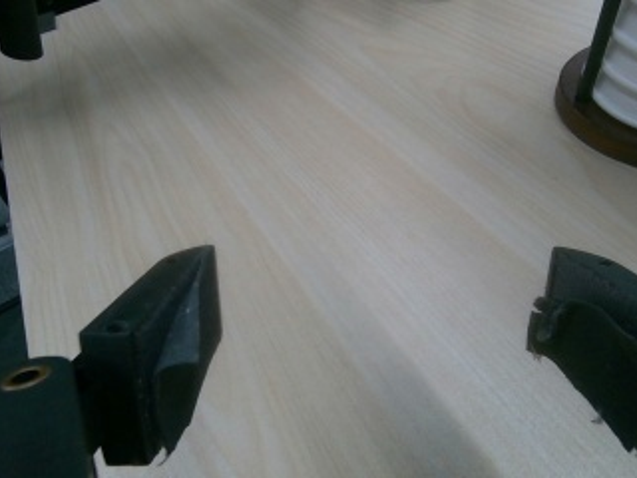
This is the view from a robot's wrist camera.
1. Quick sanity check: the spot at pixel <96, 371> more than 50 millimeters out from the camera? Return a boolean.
true
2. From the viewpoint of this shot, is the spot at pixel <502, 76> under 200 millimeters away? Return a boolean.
false
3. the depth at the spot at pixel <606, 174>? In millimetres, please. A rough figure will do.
193
